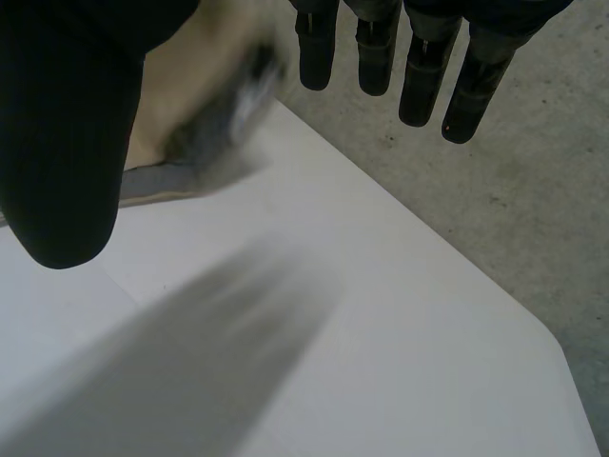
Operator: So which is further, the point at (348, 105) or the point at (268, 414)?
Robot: point at (348, 105)
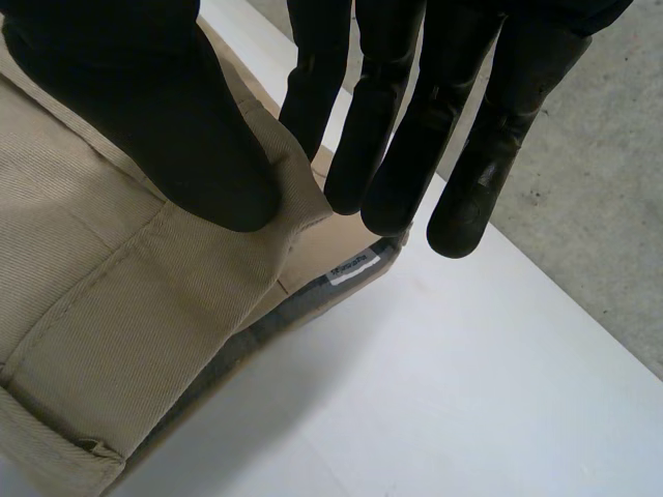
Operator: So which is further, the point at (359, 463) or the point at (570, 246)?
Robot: point at (570, 246)
